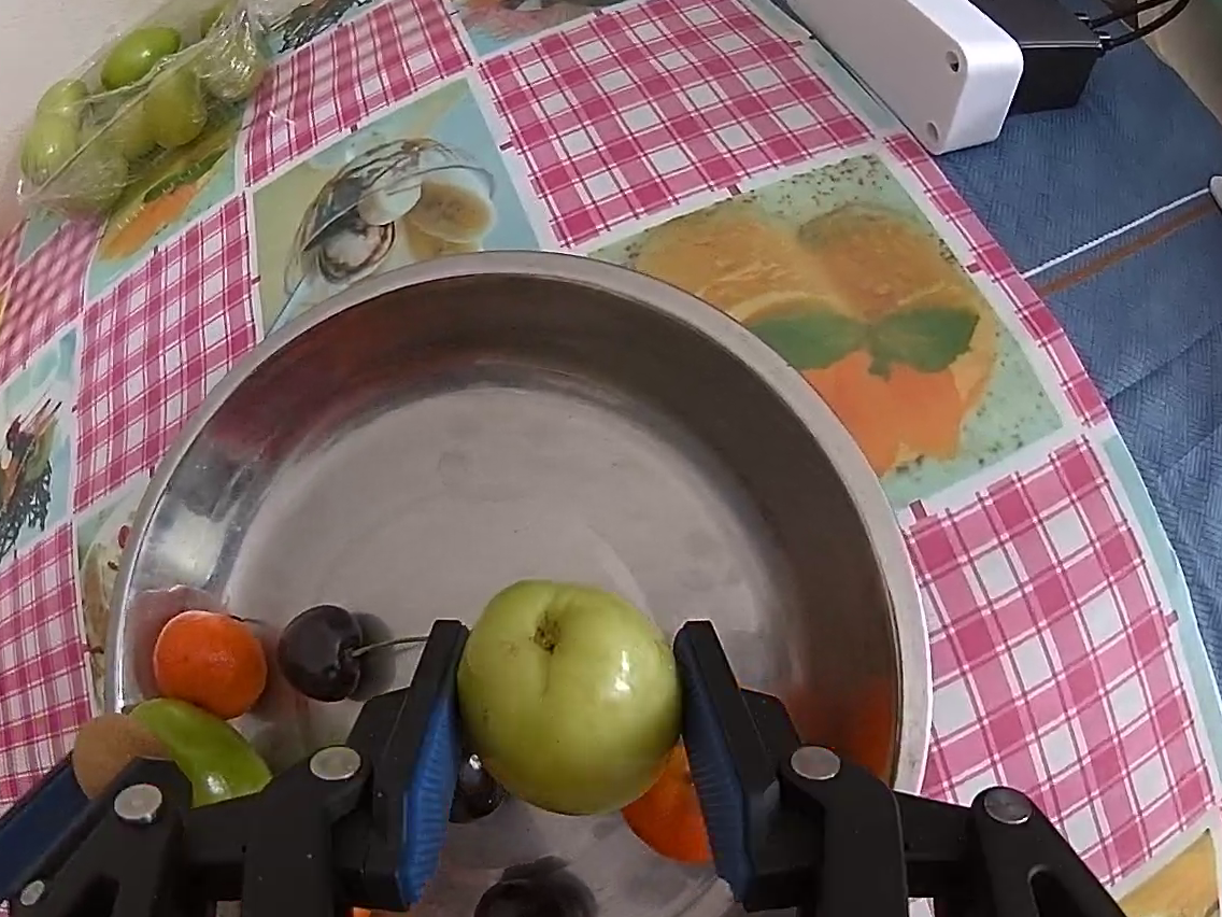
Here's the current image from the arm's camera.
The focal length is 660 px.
<question>I'm about to grab the green fruit at (566,680). How wide is it? I need it in cm.</question>
<answer>3.6 centimeters</answer>
<question>Estimate the real-world distance between the metal bowl at (458,427) and the green fruit at (566,680). I need it in cm.</question>
<answer>12.3 centimeters</answer>
